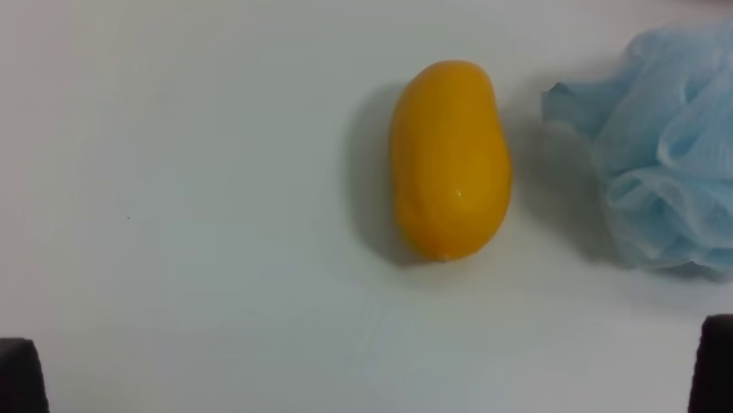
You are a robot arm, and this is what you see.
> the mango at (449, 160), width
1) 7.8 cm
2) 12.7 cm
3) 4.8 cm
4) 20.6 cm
3)
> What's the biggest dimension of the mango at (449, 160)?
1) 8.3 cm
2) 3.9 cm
1)
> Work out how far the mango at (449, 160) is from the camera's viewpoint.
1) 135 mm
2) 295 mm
2)
